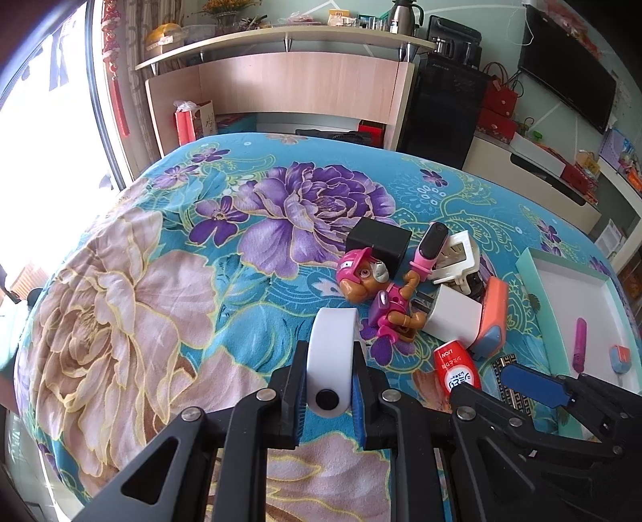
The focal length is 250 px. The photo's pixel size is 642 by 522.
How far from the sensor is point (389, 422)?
0.230 feet

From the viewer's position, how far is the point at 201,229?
23.0 centimetres

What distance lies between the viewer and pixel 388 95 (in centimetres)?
101.1

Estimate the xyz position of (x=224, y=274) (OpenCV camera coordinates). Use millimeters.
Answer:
(-88, -7, 201)

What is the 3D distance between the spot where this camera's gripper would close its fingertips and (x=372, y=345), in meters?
0.053

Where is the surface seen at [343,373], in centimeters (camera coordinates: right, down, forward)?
(0.7, 3.6, 9.5)

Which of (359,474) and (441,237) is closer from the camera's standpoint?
(359,474)

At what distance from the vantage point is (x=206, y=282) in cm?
19.5

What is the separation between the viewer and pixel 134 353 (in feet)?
0.486

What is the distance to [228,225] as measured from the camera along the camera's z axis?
0.779 ft

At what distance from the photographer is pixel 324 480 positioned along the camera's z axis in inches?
4.51

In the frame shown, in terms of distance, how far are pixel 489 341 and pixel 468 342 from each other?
0.66 inches

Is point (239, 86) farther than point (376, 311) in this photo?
Yes

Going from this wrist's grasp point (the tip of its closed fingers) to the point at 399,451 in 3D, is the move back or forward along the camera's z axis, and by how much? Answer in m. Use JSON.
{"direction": "back", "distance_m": 0.076}

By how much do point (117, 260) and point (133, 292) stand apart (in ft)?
0.181

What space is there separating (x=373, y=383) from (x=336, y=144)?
1.326ft

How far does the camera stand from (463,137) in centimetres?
94.6

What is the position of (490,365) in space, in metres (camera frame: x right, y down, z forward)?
(0.140, 0.069, 0.167)

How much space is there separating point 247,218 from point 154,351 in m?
0.162

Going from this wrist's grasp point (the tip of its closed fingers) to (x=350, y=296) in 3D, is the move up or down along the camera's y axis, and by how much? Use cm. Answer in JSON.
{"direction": "up", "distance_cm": 2.5}

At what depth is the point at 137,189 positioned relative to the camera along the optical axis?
27.1cm

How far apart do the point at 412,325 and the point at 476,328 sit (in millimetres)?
56

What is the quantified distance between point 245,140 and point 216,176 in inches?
5.46

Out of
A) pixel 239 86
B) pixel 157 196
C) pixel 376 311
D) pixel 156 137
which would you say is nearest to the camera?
pixel 376 311

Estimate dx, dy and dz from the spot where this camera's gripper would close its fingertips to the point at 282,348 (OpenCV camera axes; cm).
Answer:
(-3.0, 1.1, 3.5)

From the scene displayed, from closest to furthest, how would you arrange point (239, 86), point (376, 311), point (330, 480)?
point (330, 480), point (376, 311), point (239, 86)

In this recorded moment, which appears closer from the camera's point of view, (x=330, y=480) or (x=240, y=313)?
(x=330, y=480)
